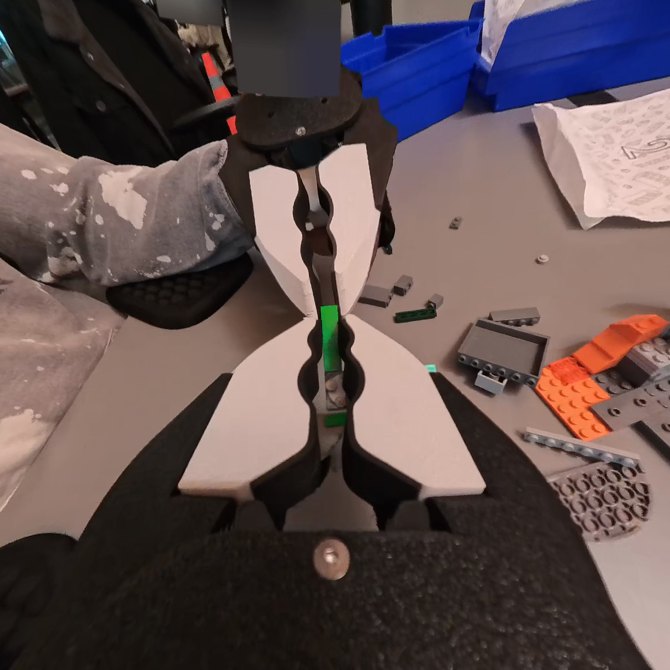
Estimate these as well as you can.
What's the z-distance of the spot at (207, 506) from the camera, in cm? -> Roughly 5.9 centimetres.
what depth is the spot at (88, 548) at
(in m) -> Roughly 0.053 metres.
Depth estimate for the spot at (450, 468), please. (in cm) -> Roughly 6.7 centimetres.
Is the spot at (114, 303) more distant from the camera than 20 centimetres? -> Yes.
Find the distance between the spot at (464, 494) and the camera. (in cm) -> Roughly 6.3 centimetres.
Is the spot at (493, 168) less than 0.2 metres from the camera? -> No.
